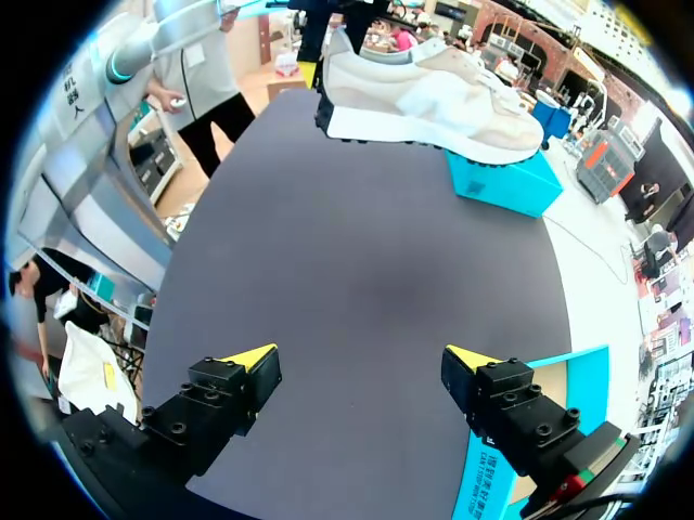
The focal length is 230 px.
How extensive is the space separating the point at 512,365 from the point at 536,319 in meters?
0.472

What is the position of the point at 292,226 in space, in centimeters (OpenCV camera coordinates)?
(-14.0, -7.9, 43.8)

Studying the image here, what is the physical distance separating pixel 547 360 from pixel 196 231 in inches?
32.61

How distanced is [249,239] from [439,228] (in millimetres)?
396

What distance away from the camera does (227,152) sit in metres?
1.570

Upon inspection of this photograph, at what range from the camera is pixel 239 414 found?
0.202 feet

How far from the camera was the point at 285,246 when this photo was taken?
417mm

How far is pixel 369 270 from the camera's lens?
0.412 meters

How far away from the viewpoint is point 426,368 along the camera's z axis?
13.51 inches

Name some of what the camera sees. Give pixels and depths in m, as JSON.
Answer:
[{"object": "shoe", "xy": [434, 93], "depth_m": 0.160}]

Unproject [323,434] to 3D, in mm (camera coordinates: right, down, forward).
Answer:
(-60, 263, 282)

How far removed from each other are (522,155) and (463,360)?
24.6cm

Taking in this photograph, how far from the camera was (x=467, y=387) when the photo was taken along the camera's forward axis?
79 mm

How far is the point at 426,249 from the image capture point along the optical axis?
0.442m

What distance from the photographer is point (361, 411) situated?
0.306 metres

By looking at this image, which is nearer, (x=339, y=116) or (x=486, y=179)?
(x=339, y=116)

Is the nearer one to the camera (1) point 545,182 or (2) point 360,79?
(2) point 360,79

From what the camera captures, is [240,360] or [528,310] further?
[528,310]
